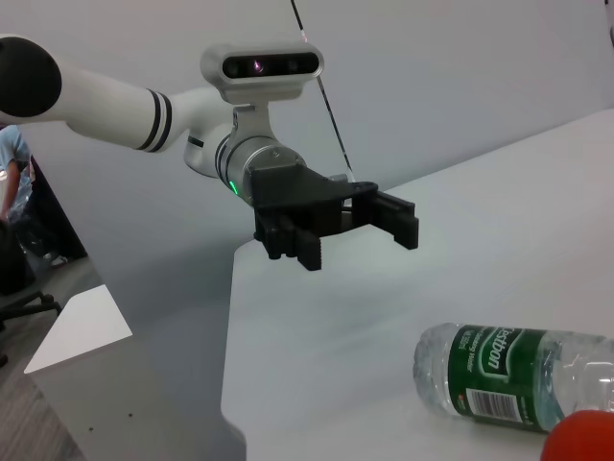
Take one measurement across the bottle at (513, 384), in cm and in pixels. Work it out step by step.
True size ~ 5.9 cm
Endpoints: (510, 425), (518, 328)
Size in pixels = sqrt((518 - 510)**2 + (425 - 328)**2) = 97 px
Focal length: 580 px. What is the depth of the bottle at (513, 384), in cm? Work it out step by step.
Depth = focal length * true size / size in pixels = 580 * 5.9 / 97 = 35.3 cm
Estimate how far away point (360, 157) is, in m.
0.84
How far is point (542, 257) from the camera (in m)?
0.54
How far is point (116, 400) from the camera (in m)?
1.01
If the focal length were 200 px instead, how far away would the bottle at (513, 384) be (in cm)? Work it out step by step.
Depth = focal length * true size / size in pixels = 200 * 5.9 / 97 = 12.2 cm
